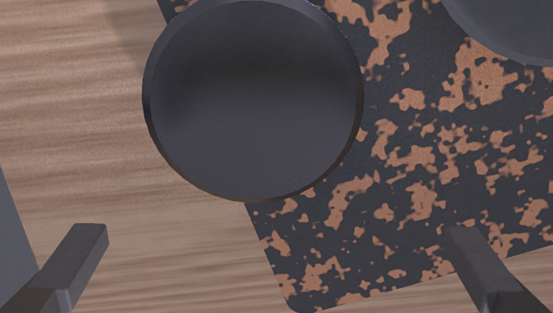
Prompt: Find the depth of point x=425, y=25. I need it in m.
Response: 0.187

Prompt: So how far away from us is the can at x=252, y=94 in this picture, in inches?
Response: 6.4

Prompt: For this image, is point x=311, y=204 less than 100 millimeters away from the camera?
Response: No.

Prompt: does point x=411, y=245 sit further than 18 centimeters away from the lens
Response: Yes.

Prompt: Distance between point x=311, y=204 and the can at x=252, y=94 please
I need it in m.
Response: 0.080

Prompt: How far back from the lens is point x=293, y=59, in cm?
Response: 15.7

